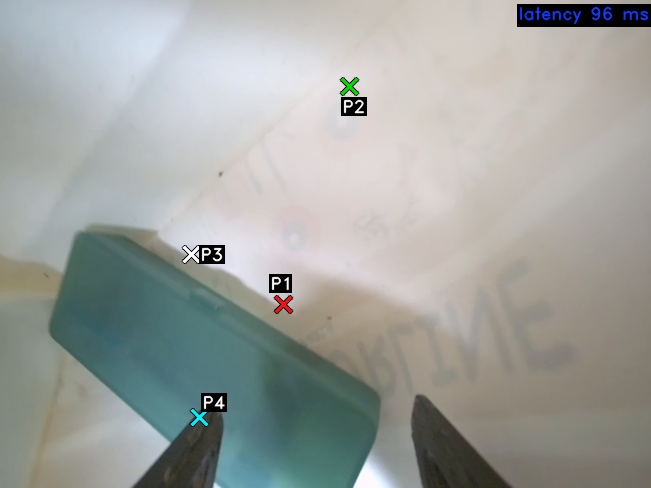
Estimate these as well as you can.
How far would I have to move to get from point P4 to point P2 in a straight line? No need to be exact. ~0.12 metres
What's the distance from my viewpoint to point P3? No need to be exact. ~0.14 metres
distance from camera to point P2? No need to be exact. ~0.11 metres
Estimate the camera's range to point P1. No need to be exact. ~0.13 metres
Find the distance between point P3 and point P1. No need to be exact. ~0.06 metres
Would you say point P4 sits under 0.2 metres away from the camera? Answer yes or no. Yes
